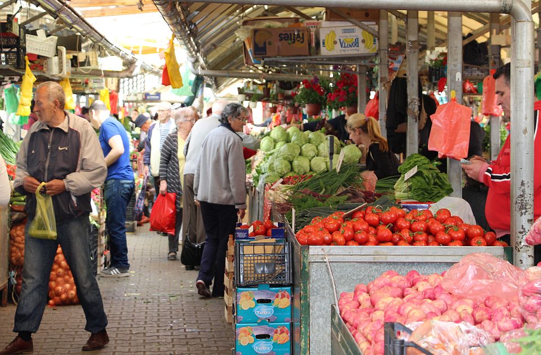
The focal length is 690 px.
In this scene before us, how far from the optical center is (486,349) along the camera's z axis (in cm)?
212

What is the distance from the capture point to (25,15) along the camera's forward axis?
36.6ft

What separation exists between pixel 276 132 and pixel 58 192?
444cm

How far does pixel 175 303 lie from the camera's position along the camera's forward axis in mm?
6871

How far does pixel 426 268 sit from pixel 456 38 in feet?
6.74

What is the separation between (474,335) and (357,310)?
2.37 ft

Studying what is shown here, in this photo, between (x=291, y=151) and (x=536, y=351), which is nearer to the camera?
(x=536, y=351)

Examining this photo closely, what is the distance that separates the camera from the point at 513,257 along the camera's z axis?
381 cm

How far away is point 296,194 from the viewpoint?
5.65 meters

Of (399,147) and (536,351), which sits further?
(399,147)

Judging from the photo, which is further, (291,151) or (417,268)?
(291,151)

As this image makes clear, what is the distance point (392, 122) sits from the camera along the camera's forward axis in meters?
6.57

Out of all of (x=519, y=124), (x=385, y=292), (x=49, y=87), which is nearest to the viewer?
(x=385, y=292)

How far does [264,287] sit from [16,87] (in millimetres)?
6788

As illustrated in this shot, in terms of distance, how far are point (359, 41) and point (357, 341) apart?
511cm

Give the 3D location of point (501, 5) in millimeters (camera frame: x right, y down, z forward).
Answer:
(1230, -915, 3652)

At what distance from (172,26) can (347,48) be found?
188cm

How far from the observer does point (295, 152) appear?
7.87 metres

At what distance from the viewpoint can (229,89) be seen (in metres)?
28.6

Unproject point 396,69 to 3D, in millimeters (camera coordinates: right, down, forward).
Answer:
(1543, -1329, 8391)

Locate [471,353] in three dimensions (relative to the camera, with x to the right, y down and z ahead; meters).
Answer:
(0.64, 0.56, 2.18)

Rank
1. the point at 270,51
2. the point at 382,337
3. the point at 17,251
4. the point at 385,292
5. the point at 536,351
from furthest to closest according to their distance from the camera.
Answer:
the point at 270,51, the point at 17,251, the point at 385,292, the point at 382,337, the point at 536,351

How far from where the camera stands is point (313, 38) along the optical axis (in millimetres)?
7648
